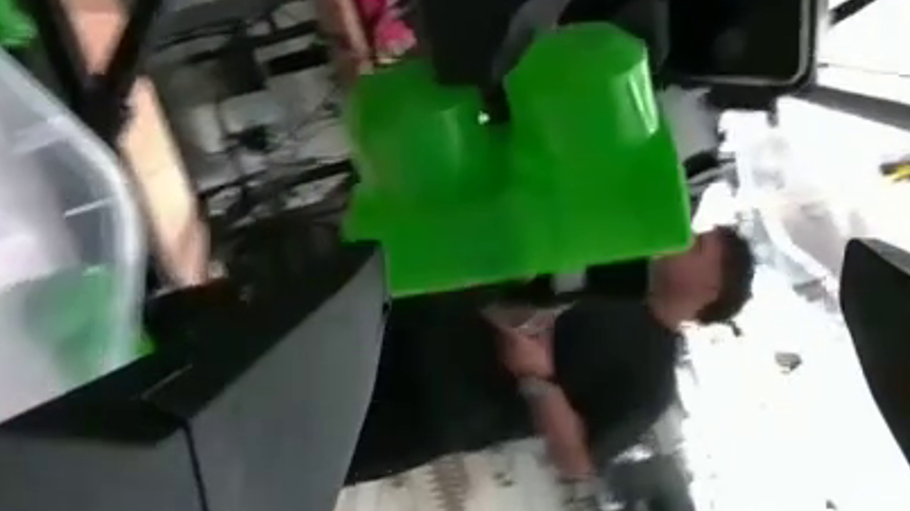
- Which direction and how far sideways to align the fingertips with the green block located at [524, 200]?
- 1.1 centimetres left
- how far do I still have to push forward to be even with the green block located at [524, 200]
- 2.7 centimetres
- Based on the wrist camera, what up or down move of the end effector aligns it with the green block located at [524, 200]?
- 0.2 centimetres up
